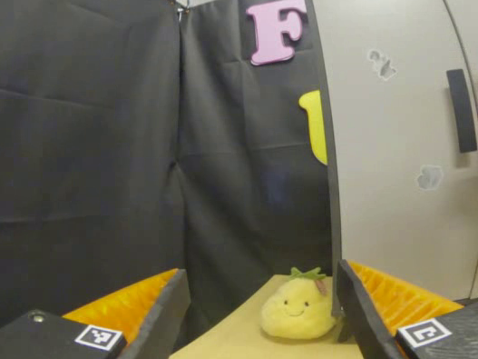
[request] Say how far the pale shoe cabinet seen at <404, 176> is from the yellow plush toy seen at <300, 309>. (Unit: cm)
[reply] 43.3
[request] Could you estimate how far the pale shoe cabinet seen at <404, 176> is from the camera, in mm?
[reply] 479
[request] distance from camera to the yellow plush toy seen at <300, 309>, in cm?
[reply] 64.5
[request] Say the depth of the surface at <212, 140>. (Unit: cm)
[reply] 129.4
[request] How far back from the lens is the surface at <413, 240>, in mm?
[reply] 481
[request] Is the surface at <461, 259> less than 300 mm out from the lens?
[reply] No
